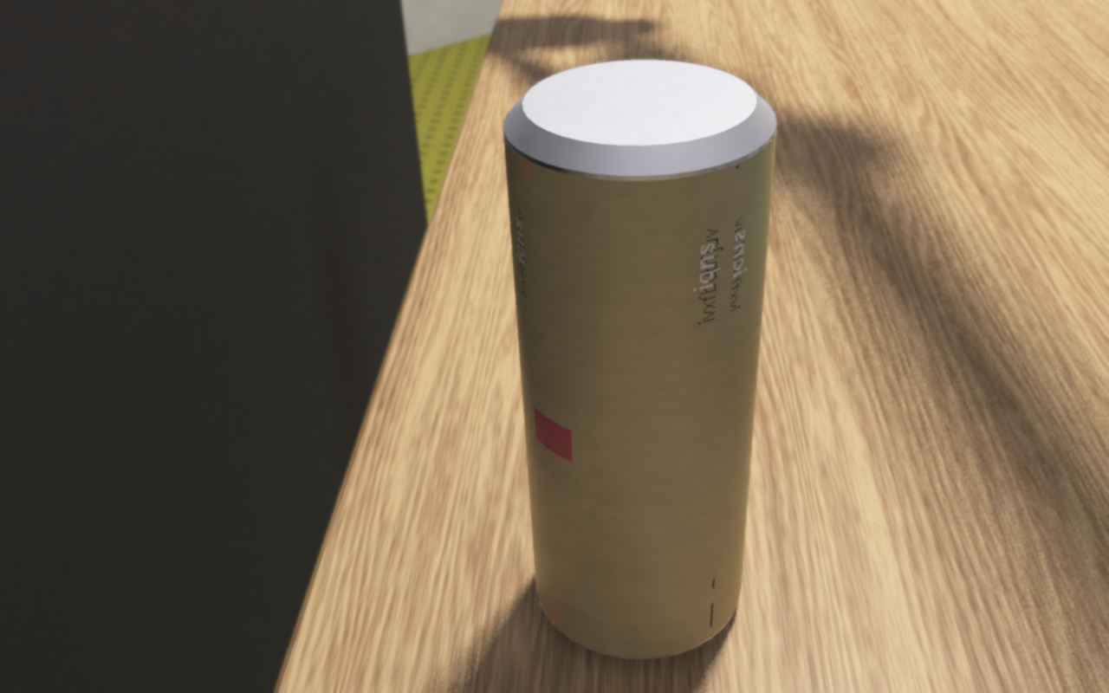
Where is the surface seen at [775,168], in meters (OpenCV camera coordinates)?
(0.102, -0.082, 0.495)

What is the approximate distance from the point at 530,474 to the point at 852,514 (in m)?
0.10

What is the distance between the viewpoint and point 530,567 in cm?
29.0

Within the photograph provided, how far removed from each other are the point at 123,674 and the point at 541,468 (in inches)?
11.33

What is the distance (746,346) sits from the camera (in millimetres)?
220

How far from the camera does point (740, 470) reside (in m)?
0.24

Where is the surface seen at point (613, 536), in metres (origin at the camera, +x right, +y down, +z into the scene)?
(0.013, 0.042, 0.236)

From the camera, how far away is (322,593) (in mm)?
285

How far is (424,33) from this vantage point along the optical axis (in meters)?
2.70

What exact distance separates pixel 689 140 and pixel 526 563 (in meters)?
0.14

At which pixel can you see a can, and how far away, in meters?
(639, 342), 0.207 meters

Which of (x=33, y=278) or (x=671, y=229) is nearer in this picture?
(x=671, y=229)

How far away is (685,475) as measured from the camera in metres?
0.23

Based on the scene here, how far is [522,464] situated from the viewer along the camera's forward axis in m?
0.33

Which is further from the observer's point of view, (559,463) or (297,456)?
(297,456)

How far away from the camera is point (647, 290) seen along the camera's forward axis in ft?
0.66

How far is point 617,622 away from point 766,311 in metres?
0.17

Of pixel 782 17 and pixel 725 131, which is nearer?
pixel 725 131
